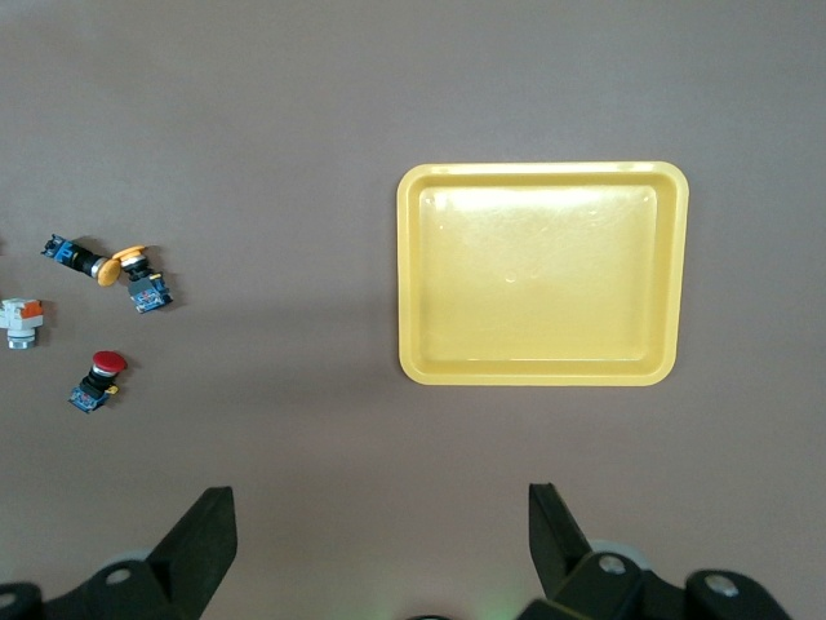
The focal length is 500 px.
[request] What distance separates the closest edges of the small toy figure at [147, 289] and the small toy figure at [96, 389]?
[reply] about 76 mm
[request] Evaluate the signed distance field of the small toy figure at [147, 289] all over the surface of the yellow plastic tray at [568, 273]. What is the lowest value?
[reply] about 286 mm
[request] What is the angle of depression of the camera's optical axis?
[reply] about 80 degrees
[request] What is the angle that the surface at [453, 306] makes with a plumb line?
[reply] about 90 degrees
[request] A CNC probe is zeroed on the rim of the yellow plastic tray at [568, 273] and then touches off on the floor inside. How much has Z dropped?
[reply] about 23 mm
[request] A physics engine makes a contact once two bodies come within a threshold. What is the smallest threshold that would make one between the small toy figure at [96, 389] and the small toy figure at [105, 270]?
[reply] about 89 mm
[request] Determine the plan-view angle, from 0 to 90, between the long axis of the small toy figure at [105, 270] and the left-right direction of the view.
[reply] about 29 degrees
